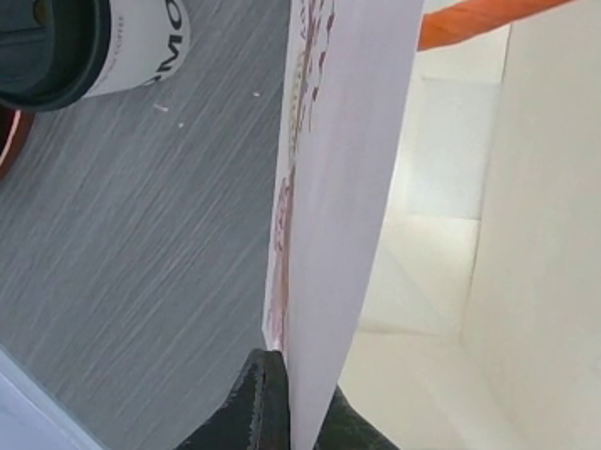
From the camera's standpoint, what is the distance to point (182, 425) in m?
0.47

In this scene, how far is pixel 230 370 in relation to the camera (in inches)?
17.68

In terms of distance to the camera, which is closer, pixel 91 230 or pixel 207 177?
pixel 207 177

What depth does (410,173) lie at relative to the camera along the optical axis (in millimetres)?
385

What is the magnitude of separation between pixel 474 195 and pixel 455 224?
2.0cm

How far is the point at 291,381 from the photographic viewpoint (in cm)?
11.5

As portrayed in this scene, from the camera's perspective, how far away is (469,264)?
39.5cm

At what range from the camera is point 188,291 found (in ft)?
1.47

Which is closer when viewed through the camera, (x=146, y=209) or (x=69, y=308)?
(x=146, y=209)

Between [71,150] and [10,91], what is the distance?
0.14 meters

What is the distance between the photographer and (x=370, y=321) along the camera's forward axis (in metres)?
0.41

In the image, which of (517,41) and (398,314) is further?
(398,314)

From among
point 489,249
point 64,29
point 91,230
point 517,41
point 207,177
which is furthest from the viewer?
point 91,230

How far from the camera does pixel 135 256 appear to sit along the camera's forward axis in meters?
0.46

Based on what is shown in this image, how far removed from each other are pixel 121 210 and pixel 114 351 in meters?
0.11

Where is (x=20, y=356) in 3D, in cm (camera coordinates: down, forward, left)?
(10.4, 51.4, 22.1)

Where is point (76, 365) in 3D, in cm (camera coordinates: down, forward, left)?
(10.7, 49.7, 17.1)

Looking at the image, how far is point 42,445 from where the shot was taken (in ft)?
1.80

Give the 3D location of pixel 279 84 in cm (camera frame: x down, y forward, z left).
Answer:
(-8.3, 40.0, 1.2)

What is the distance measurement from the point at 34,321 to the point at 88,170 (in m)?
0.13

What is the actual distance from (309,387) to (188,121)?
1.126 ft

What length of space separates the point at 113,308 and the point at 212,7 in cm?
21.8

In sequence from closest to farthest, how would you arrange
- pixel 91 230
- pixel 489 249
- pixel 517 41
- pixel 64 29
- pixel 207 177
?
pixel 64 29 < pixel 517 41 < pixel 489 249 < pixel 207 177 < pixel 91 230
